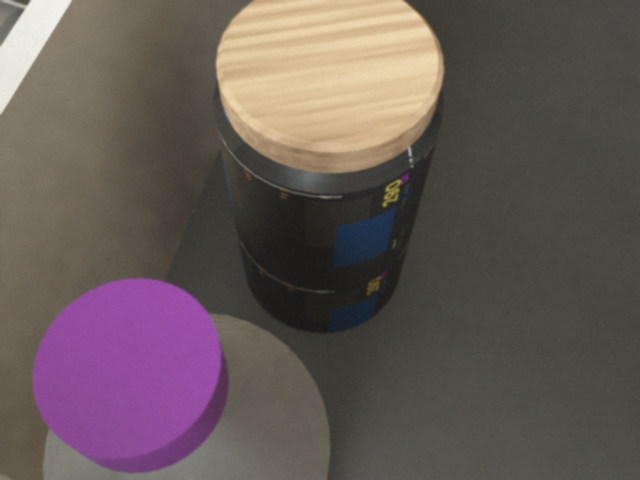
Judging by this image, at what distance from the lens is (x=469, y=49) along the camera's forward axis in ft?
1.39

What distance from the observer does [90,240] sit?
0.25 m

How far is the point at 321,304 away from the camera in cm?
29.8

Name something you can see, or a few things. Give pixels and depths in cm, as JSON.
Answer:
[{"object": "bottle", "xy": [169, 392], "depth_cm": 11.0}]

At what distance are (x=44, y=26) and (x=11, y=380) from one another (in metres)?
0.11

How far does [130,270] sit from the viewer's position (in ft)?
0.98

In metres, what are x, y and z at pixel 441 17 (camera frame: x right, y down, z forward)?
(0.076, -0.139, 0.435)

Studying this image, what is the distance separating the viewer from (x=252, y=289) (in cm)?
33.0

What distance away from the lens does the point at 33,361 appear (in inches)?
9.20

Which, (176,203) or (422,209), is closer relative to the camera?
(176,203)

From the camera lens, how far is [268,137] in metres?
0.21

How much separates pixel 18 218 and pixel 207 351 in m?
0.12

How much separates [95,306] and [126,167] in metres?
0.16

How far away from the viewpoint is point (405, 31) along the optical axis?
0.22 meters

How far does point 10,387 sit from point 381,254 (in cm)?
13.9

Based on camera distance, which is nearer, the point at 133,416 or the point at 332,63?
the point at 133,416

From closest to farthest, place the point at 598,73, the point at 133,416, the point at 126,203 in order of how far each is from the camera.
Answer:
1. the point at 133,416
2. the point at 126,203
3. the point at 598,73

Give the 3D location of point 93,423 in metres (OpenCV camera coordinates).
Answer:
(-0.035, 0.028, 0.107)
